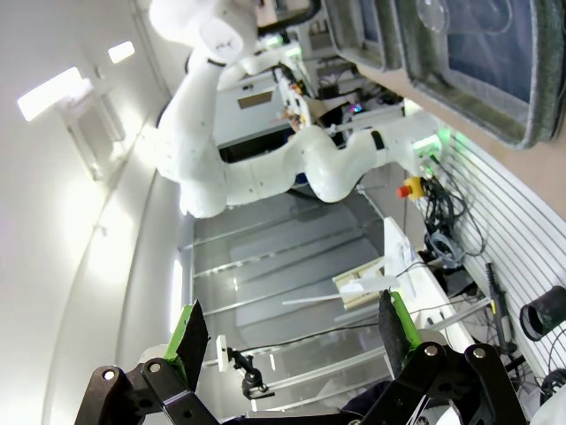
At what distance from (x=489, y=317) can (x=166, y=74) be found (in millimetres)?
6350

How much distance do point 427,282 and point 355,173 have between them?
1.438 ft

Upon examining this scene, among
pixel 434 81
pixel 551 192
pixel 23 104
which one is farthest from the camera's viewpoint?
pixel 23 104

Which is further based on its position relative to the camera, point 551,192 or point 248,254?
point 248,254

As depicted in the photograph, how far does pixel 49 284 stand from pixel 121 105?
269.9cm

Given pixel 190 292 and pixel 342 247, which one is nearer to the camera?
pixel 190 292

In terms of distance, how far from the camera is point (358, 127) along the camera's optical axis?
2555 mm

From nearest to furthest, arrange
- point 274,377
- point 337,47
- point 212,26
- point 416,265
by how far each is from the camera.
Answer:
point 212,26, point 337,47, point 416,265, point 274,377

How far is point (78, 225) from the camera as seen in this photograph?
2079mm

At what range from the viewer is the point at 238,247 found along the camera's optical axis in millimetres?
4118

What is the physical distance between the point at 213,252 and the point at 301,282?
3.980 ft

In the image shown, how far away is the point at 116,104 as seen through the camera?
3.35 m

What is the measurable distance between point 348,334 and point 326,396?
745 millimetres

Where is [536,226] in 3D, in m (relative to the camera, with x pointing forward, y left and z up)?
(0.520, -0.526, -0.008)

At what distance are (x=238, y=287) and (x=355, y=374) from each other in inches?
65.37

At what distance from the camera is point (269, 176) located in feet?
2.59

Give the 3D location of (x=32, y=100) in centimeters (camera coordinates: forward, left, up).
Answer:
(176.9, 185.4, 90.7)

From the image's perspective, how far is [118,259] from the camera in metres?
2.48

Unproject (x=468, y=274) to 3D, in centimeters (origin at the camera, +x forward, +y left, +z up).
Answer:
(92.1, -60.6, -17.0)

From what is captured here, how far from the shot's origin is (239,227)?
4.38m

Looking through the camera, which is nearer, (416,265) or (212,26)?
(212,26)

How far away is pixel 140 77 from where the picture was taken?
445.4 cm

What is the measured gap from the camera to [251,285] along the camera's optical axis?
3660mm
